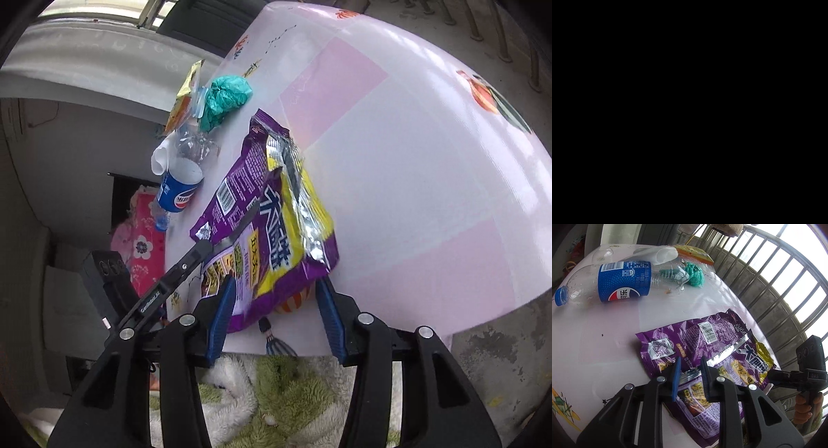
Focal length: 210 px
distance from camera to point column 437, row 186: 75 mm
distance from point column 405, row 312 to the pink flowered cloth at column 141, row 241: 2357 mm
depth at the pink flowered cloth at column 141, row 241: 1929 mm
nearest to cam (point column 167, row 192|point column 147, row 339): Point column 147, row 339
camera depth of point column 236, row 112: 272 mm
point column 142, row 171 vs point column 405, row 312 farther: Point column 142, row 171
